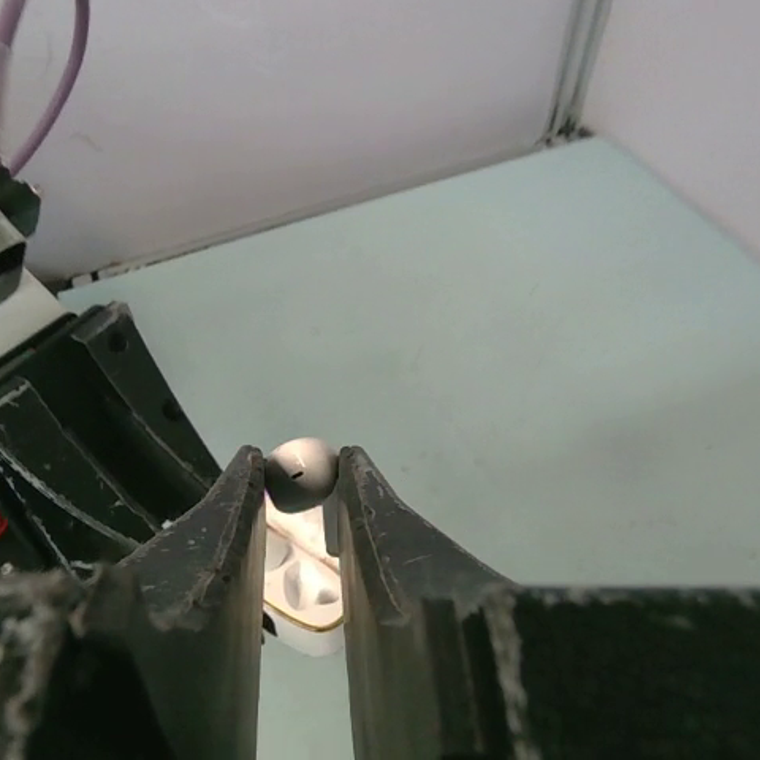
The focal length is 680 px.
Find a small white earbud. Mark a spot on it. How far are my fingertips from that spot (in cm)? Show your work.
Where the fingertips would meet: at (301, 463), depth ≈ 14.9 cm
Small white earbud: at (301, 459), depth ≈ 14.3 cm
Ahead = object depth − fingertip depth = 14.3 − 14.9 = -0.6 cm
Right of the fingertips ≈ 0.0 cm
Down from the fingertips ≈ -0.1 cm
Straight-line distance = √(ahead² + right² + down²) = √((-0.6)² + 0.0² + (-0.1)²) = 0.6 cm
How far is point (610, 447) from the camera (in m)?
0.579
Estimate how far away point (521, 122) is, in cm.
91.4
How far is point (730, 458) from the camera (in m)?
0.565
